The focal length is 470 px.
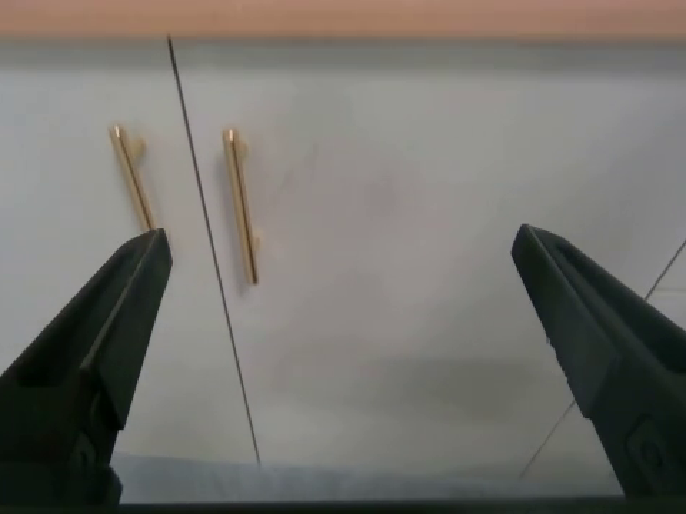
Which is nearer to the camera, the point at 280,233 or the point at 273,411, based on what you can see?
the point at 280,233

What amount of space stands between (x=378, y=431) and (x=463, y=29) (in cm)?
52.6

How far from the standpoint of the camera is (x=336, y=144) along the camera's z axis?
1.075 feet

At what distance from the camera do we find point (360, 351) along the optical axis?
506 millimetres

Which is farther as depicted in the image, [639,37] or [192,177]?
[192,177]

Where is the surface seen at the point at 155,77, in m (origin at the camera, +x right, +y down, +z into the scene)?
(-0.123, -0.118, 0.293)

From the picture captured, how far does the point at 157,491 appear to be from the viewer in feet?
2.705

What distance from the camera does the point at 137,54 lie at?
0.924 ft

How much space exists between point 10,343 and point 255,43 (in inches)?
19.18

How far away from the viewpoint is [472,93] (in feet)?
0.979

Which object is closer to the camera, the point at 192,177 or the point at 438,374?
the point at 192,177

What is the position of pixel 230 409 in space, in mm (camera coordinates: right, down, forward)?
(-153, 206, 612)

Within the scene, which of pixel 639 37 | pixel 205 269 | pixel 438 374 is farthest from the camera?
pixel 438 374

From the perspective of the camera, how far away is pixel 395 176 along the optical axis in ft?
1.134

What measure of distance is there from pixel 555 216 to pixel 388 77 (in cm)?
17.7

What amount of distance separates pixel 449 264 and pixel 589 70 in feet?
0.590

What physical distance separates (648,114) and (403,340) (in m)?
0.288

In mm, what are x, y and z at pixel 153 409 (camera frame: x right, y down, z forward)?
(-265, 213, 621)

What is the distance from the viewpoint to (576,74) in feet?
0.950

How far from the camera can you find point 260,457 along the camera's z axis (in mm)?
723

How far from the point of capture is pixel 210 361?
0.533 metres

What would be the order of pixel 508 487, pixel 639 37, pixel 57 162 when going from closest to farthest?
pixel 639 37, pixel 57 162, pixel 508 487

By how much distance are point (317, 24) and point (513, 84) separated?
127mm
